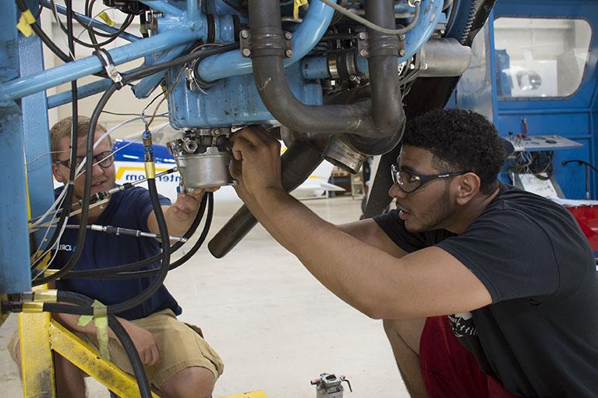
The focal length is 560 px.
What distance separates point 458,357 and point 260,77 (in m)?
1.12

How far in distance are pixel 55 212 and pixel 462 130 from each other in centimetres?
90

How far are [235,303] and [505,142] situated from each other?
209 centimetres

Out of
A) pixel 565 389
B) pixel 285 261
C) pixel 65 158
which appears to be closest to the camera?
pixel 565 389

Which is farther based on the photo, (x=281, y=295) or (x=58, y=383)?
(x=281, y=295)

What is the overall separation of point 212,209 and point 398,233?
22.7 inches

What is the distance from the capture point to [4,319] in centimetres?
98

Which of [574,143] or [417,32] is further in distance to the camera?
[574,143]

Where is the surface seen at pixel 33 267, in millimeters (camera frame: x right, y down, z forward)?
(-525, 135, 1102)

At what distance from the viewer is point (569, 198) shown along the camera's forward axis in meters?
3.50

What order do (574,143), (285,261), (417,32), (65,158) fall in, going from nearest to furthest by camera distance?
1. (417,32)
2. (65,158)
3. (574,143)
4. (285,261)

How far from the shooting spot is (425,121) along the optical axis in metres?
1.32

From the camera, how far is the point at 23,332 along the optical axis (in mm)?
1381

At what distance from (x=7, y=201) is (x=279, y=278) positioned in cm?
328

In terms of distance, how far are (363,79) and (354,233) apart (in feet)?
2.11

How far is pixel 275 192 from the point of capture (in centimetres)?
112

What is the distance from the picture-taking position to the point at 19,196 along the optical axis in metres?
0.95

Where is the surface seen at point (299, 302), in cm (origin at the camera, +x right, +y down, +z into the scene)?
(0, 65, 352)

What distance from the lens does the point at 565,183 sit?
3.48 m

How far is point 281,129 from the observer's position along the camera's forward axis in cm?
124

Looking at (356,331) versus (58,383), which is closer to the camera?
(58,383)

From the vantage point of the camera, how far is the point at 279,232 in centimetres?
114

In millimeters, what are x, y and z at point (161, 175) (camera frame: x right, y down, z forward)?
(-312, -52, 1258)
